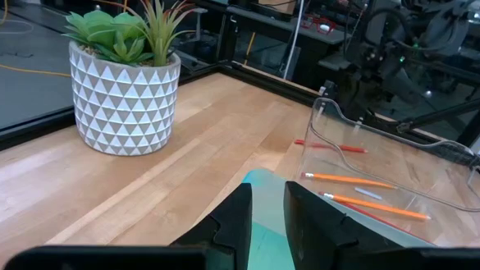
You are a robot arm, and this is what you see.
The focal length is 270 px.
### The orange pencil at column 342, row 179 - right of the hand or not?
Yes.

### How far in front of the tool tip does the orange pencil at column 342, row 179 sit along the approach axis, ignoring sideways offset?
0.297 meters.

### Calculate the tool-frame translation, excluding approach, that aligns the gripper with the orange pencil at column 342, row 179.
Right 0.151 meters and down 0.138 meters.

